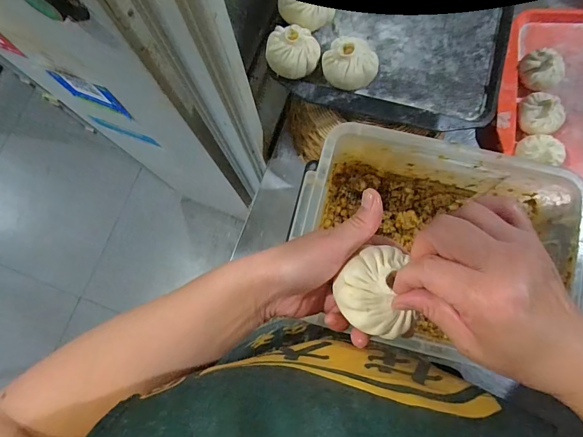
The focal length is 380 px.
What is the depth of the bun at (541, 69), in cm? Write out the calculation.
Endpoints: (518, 69), (565, 69)
Physical size ~ 7.1 cm
Size in pixels = 565 - 518 = 47 px
Depth = focal length * physical size / size in pixels = 380 * 7.1 / 47 = 57.4 cm
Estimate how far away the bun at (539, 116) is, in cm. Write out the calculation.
Endpoints: (518, 113), (566, 113)
Physical size ~ 7.1 cm
Size in pixels = 566 - 518 = 48 px
Depth = focal length * physical size / size in pixels = 380 * 7.1 / 48 = 56.2 cm
